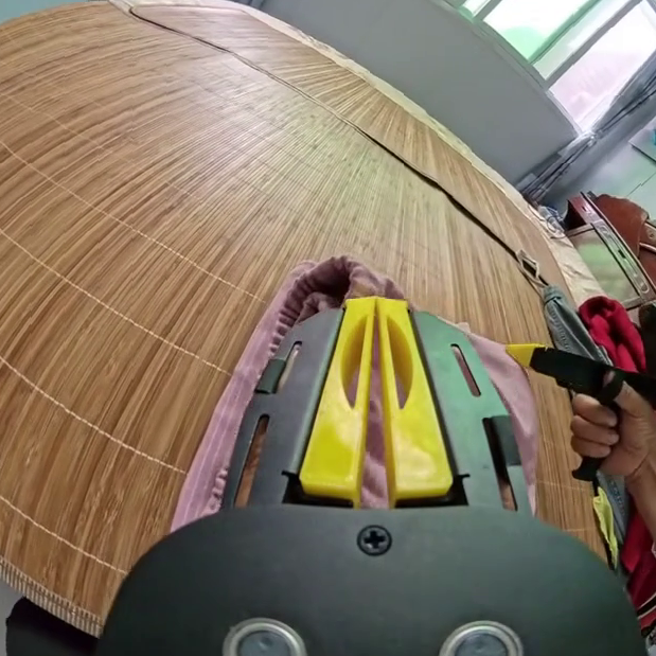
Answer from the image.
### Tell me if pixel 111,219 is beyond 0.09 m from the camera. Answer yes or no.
Yes.

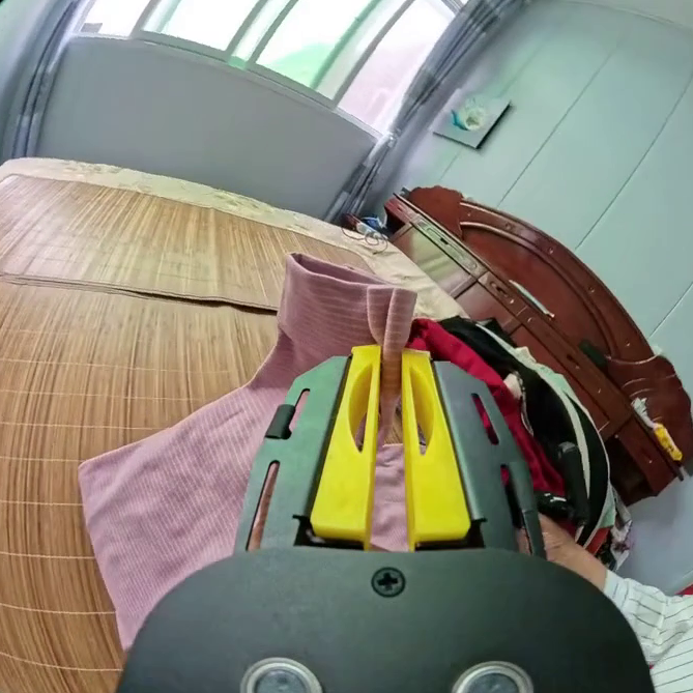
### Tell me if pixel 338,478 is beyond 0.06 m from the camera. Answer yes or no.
Yes.

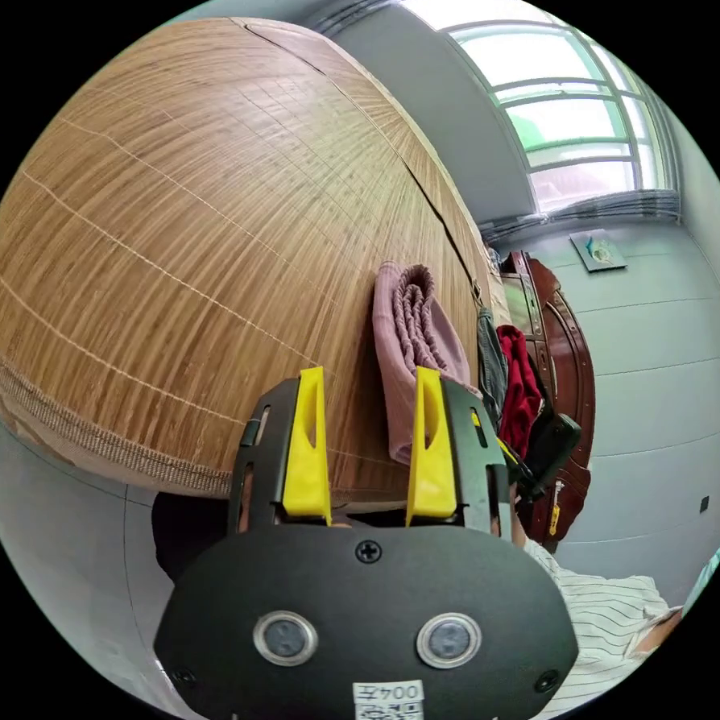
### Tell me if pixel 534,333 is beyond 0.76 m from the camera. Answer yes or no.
Yes.

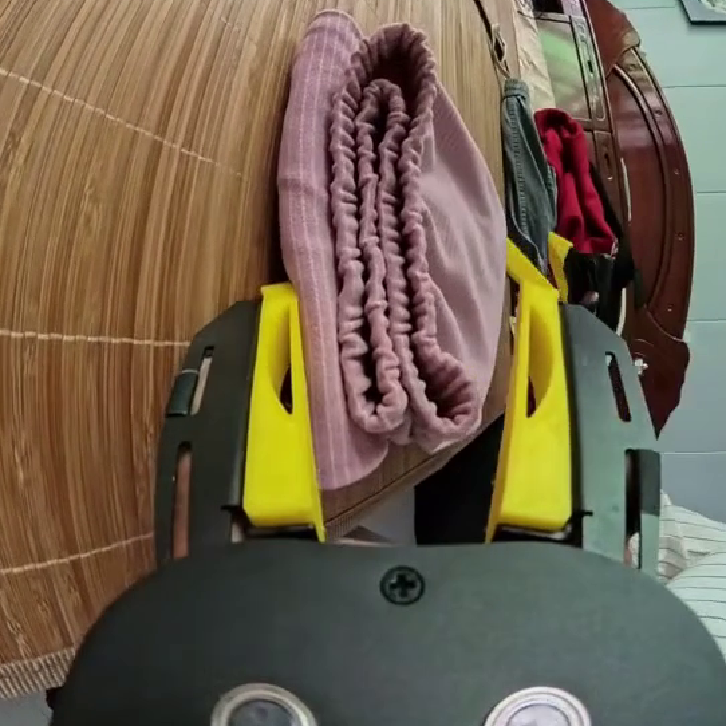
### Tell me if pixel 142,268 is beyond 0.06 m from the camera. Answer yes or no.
Yes.

